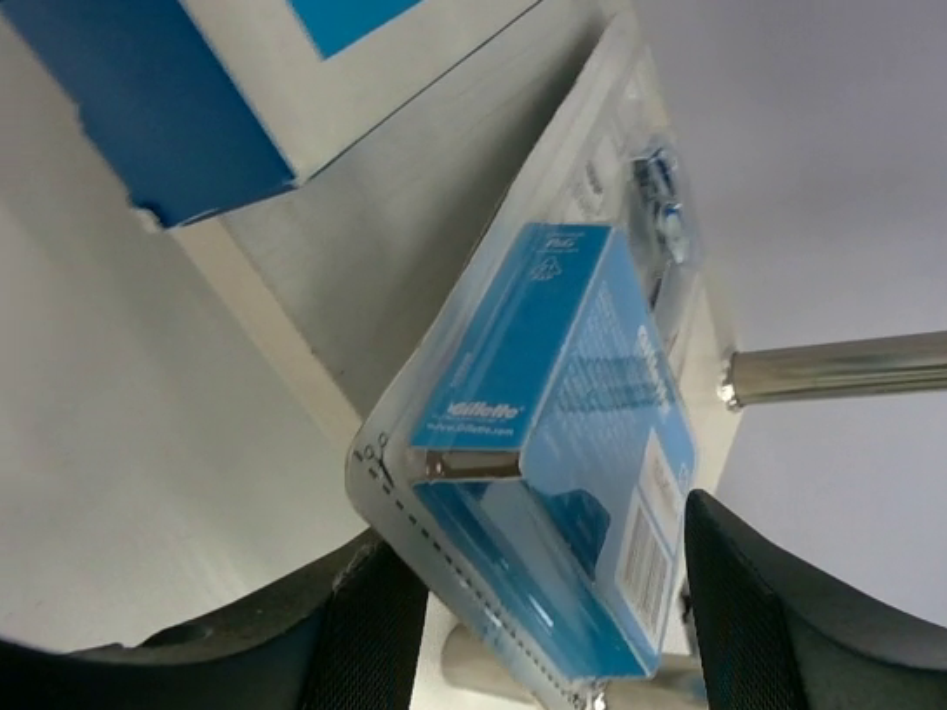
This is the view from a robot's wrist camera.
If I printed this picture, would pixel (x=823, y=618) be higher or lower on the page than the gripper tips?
In the picture, pixel (x=823, y=618) appears lower than the gripper tips.
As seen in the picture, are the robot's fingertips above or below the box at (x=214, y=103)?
In the picture, the robot's fingertips are below the box at (x=214, y=103).
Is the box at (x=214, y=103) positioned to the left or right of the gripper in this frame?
Left, as far as I can tell.
